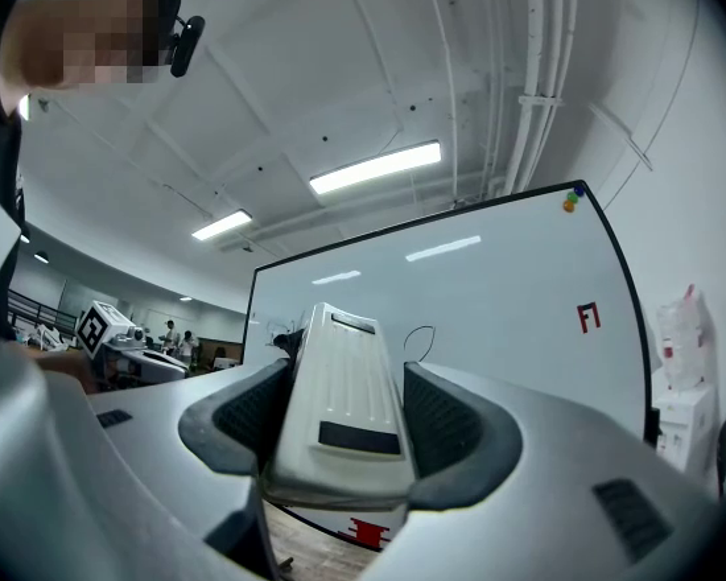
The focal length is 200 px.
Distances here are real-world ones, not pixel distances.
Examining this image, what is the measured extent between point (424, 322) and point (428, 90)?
2456 millimetres

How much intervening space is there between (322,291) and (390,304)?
8.91 inches

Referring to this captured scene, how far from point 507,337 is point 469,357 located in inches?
3.52

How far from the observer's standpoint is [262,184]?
262.5 cm

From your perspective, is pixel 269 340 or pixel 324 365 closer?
pixel 324 365

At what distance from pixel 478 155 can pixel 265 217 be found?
368.4 cm

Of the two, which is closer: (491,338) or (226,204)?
(491,338)

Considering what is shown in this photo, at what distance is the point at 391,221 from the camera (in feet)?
11.392

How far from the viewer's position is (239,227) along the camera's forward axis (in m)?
3.545

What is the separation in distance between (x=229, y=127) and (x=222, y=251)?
3150mm

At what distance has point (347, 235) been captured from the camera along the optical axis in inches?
152.38

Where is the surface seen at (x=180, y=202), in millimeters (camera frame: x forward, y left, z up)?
(2516, 3282, 1507)

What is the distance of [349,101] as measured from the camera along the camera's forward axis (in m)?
1.600

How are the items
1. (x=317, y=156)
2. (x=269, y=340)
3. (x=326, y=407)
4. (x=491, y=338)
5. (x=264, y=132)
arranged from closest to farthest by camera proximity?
1. (x=326, y=407)
2. (x=491, y=338)
3. (x=269, y=340)
4. (x=264, y=132)
5. (x=317, y=156)

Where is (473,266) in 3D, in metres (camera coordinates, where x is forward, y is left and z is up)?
(0.442, -0.261, 0.053)

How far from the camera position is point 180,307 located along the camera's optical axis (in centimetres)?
438.4

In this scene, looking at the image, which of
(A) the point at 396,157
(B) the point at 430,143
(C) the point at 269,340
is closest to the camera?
(C) the point at 269,340

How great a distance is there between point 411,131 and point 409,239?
2342 millimetres

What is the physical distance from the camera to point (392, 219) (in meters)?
3.427

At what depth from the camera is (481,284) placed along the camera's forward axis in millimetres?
423

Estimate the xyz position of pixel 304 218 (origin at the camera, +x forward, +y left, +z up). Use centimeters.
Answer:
(327.7, 103.6, 127.1)

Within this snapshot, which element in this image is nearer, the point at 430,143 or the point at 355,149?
the point at 430,143

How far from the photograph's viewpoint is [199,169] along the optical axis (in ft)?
6.957
